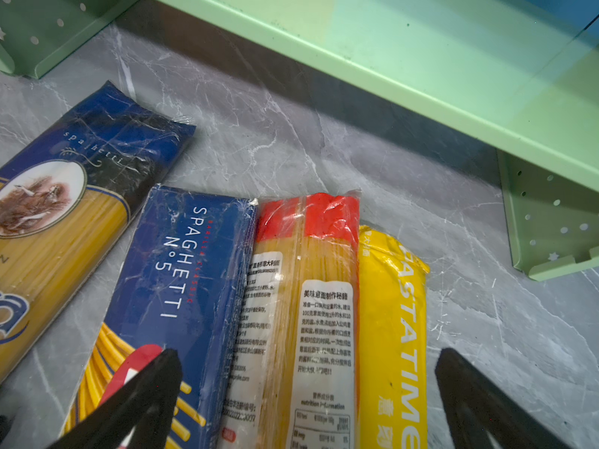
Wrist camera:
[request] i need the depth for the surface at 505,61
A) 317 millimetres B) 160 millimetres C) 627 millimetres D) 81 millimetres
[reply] B
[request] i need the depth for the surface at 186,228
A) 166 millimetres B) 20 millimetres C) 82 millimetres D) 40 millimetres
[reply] A
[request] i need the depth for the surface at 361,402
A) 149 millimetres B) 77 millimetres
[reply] A
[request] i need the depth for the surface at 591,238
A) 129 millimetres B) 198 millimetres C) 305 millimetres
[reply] B
